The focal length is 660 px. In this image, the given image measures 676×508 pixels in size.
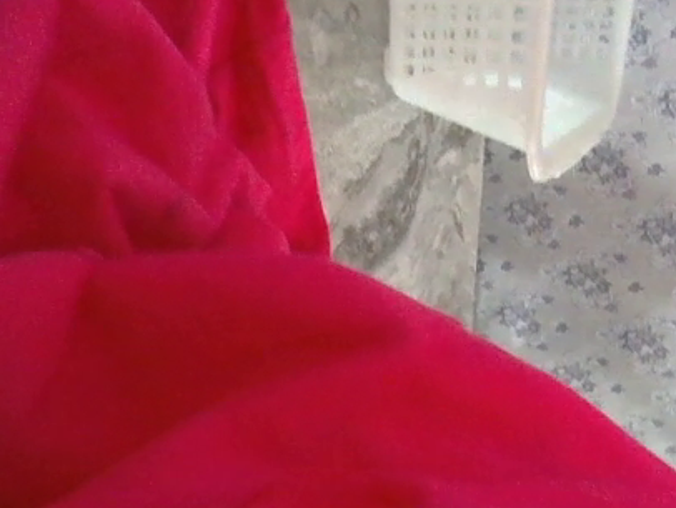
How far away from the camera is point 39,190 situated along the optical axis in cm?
16.3

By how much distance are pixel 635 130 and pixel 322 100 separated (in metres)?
0.347

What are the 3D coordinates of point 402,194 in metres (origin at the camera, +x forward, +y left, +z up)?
(0.446, -0.044, 0.040)

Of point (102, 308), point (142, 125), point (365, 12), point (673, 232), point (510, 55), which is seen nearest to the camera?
point (102, 308)

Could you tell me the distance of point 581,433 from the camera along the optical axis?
0.394 feet

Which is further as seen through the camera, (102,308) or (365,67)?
(365,67)

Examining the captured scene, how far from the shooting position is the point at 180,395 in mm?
152

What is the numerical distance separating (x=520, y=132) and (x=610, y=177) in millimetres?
293

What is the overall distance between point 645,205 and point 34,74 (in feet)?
1.782

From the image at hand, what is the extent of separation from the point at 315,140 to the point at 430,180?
0.162 meters

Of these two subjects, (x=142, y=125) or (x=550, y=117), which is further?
(x=550, y=117)

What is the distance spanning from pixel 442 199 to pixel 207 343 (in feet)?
1.258

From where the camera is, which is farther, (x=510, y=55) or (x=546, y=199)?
(x=546, y=199)

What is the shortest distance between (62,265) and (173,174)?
0.049m

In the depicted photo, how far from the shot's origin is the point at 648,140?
1.829 ft

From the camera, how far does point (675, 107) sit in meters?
0.538

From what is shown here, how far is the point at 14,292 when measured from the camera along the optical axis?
0.150 m

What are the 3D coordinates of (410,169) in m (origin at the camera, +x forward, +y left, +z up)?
(0.453, -0.050, 0.058)

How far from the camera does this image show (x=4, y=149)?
0.154 meters

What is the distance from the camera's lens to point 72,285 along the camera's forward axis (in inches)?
6.21

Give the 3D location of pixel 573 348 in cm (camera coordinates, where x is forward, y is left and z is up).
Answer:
(65.4, -24.5, -9.8)

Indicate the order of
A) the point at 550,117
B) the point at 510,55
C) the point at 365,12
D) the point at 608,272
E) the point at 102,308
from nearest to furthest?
1. the point at 102,308
2. the point at 510,55
3. the point at 365,12
4. the point at 550,117
5. the point at 608,272

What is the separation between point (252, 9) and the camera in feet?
0.854
